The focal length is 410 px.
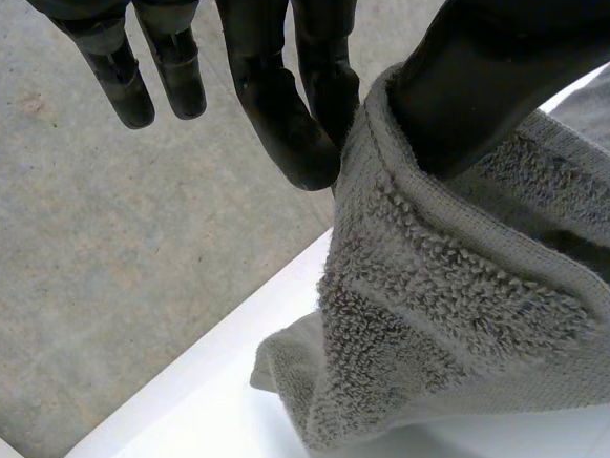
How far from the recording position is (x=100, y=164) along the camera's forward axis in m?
0.603

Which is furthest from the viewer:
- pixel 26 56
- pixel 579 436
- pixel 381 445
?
pixel 26 56

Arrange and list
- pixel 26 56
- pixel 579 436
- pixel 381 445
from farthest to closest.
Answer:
pixel 26 56, pixel 381 445, pixel 579 436

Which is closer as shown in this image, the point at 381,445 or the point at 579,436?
the point at 579,436

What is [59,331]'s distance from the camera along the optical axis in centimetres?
59.5

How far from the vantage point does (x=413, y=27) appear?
2.556 ft

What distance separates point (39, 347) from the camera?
0.587m

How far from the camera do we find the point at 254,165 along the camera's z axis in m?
0.685

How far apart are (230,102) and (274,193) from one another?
0.535 ft

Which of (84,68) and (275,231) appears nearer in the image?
(84,68)

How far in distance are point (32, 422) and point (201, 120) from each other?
1.664 ft

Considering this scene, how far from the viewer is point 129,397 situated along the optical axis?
630mm

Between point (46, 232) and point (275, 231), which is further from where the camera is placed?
point (275, 231)

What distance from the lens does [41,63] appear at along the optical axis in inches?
22.42

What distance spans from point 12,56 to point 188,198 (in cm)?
29.5

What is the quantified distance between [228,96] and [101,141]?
0.203m

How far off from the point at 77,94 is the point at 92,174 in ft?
0.377

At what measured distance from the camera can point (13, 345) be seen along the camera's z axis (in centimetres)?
57.6

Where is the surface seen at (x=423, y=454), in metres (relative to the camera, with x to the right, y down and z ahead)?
(0.069, 0.131, 0.235)

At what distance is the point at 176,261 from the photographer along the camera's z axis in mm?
648

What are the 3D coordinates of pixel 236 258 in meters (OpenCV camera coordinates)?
(-0.112, 0.049, 0.682)

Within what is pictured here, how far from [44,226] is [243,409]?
402 mm

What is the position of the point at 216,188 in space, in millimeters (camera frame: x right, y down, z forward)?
(-141, -65, 665)
